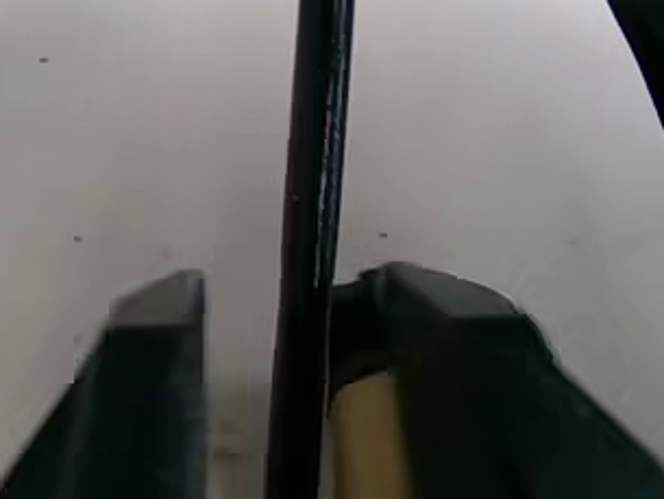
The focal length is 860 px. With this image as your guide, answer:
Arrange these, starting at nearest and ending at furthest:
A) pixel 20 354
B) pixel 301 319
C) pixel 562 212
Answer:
pixel 301 319 → pixel 20 354 → pixel 562 212

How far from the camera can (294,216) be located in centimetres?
10.3

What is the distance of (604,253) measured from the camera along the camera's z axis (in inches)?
9.17

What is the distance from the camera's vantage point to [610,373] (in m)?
0.20

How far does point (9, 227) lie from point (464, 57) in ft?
0.54

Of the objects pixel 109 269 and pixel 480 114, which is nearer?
pixel 109 269

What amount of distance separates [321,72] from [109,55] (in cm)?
17.5

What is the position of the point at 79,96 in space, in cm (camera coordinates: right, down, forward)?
(-7.3, -4.4, 24.0)

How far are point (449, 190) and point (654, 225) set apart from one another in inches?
2.20

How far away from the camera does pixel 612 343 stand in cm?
21.0

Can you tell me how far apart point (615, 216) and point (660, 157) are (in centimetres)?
3.8

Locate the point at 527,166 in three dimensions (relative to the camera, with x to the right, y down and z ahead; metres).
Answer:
(0.055, -0.024, 0.254)

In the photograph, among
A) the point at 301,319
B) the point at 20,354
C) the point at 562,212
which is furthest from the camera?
the point at 562,212

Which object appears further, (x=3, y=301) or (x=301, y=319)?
(x=3, y=301)

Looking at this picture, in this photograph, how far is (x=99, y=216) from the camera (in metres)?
0.21

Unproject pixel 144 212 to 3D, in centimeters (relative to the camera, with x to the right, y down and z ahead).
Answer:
(-4.7, -0.9, 21.0)

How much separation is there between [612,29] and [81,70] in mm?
196

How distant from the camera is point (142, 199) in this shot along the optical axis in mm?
213

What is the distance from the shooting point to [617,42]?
0.32 metres

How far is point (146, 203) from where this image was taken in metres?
0.21

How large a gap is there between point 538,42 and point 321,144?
231 mm

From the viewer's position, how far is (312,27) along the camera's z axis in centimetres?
10.0
